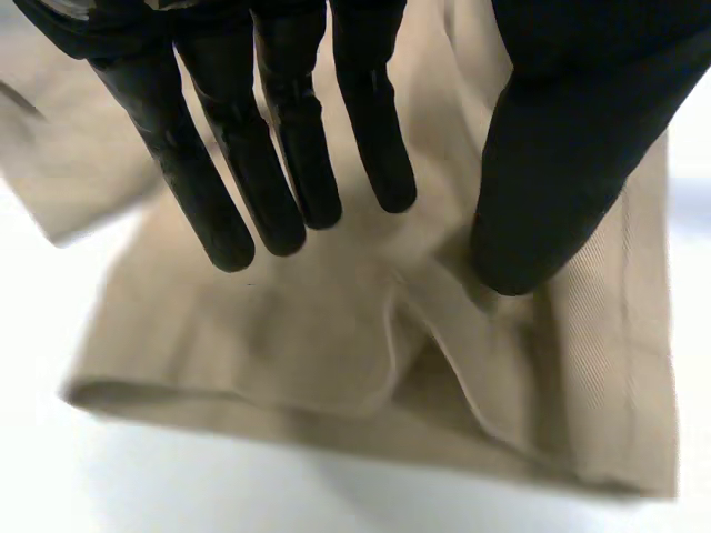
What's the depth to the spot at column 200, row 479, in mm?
The spot at column 200, row 479 lies at roughly 169 mm from the camera.
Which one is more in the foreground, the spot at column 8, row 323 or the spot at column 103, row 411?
Of the spot at column 8, row 323 and the spot at column 103, row 411, the lower depth value goes to the spot at column 103, row 411.
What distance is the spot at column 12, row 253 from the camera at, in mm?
Judging by eye, the spot at column 12, row 253 is 269 mm from the camera.
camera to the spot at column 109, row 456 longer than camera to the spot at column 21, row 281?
No.
